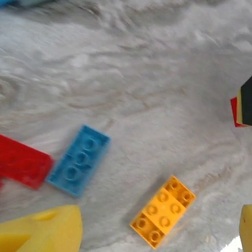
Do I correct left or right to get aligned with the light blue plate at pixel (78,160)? left
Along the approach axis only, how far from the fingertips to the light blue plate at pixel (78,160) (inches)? about 5.5 inches
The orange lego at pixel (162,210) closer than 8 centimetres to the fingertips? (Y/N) N
